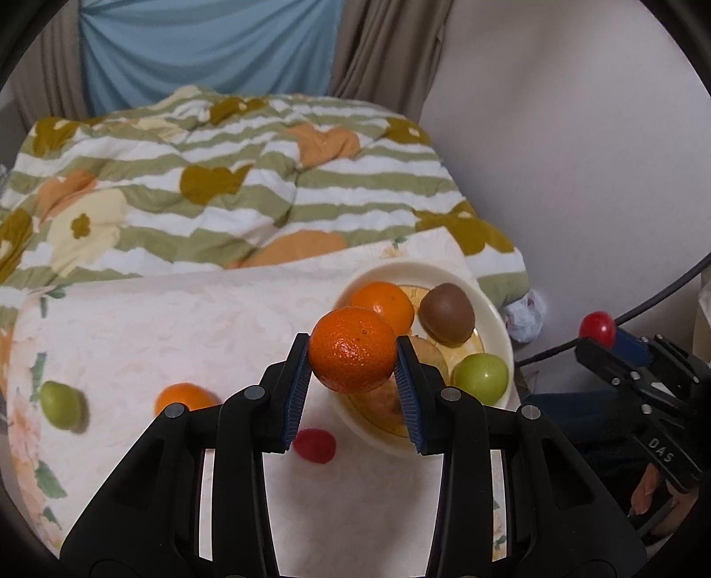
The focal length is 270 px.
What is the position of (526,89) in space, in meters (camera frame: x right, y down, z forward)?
(0.529, -0.560, 0.571)

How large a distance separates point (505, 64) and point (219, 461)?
1.066 metres

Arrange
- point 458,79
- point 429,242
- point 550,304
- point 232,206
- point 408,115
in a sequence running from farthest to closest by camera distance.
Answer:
point 408,115 > point 458,79 > point 550,304 > point 232,206 > point 429,242

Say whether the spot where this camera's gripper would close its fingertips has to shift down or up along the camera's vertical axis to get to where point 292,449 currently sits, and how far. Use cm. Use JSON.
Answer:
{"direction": "down", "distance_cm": 11.5}

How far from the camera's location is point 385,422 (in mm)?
183

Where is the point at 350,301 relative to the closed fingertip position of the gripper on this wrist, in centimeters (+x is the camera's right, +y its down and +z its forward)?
(-0.3, -0.8, 11.9)

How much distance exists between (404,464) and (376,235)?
0.413 metres

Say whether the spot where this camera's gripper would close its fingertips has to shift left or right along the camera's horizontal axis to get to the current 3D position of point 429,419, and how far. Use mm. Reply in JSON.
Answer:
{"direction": "right", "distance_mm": 22}

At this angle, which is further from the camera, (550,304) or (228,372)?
(550,304)

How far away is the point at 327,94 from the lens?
3.865ft

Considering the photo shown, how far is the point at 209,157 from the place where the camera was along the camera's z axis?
652mm

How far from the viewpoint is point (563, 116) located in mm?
486

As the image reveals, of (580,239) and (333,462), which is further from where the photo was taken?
(580,239)

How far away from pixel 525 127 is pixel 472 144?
261 mm

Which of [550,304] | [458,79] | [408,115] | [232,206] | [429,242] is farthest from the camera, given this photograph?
[408,115]

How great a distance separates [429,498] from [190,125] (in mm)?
1081

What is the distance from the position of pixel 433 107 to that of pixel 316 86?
602 mm

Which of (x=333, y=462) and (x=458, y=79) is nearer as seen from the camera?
(x=333, y=462)

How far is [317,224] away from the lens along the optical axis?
569 millimetres

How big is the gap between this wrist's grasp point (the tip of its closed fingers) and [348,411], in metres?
0.093

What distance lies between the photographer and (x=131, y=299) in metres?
0.225

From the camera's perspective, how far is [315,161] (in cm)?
70.0

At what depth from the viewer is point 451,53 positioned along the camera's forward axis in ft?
2.679

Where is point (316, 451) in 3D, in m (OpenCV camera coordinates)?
(-0.029, 0.139, 0.178)

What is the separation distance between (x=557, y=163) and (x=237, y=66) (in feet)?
4.442

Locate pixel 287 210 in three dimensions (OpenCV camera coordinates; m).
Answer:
(-0.147, -0.137, 0.582)

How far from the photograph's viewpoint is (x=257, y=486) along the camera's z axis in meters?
0.045
